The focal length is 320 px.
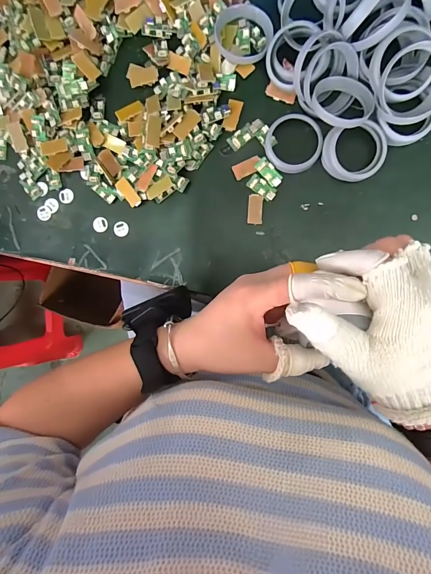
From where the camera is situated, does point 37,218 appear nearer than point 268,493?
No

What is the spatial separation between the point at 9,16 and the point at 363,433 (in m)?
0.56

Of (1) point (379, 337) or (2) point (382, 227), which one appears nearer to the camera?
(1) point (379, 337)

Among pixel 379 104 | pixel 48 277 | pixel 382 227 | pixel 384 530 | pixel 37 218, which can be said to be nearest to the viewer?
pixel 384 530

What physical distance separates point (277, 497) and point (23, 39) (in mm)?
502

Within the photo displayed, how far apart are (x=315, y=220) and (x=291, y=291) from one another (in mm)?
142

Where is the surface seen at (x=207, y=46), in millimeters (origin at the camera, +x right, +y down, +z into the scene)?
(-9, -258, 339)

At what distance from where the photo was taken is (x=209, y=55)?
0.34 meters

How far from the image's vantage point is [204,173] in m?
0.34

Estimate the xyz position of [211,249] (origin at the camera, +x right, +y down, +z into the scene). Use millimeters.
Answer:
(-4, -42, 347)

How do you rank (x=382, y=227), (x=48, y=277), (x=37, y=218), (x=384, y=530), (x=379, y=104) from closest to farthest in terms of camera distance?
(x=384, y=530) → (x=379, y=104) → (x=382, y=227) → (x=37, y=218) → (x=48, y=277)

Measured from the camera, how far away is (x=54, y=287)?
36.21 inches

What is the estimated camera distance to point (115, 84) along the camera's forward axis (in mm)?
364

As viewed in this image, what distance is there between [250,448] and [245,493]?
0.03 metres

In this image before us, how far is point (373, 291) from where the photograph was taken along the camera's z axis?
8.32 inches

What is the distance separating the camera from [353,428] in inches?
8.98

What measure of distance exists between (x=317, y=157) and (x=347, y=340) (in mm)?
214

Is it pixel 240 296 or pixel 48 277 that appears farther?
pixel 48 277

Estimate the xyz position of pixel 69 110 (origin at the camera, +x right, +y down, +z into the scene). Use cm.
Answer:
(-16.3, -19.7, 35.3)

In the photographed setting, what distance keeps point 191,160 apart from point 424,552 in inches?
14.14

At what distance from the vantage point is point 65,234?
367mm

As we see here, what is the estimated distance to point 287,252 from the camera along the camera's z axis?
34.3 centimetres

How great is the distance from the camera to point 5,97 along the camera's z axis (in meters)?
0.36
